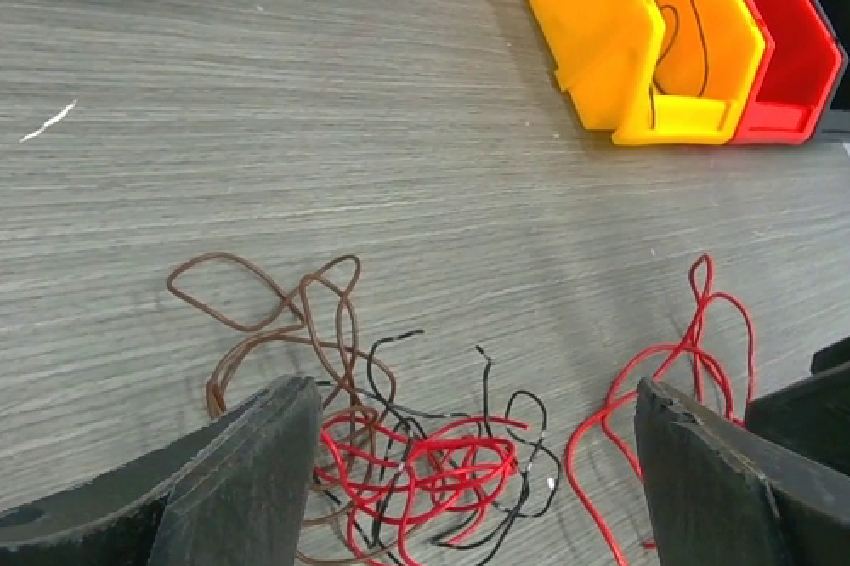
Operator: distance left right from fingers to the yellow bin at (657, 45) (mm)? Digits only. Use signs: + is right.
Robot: 94
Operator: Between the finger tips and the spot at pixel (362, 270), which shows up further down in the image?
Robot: the finger tips
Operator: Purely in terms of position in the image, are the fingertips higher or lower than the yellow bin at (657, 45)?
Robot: lower
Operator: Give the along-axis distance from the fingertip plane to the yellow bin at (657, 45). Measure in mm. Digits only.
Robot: 255
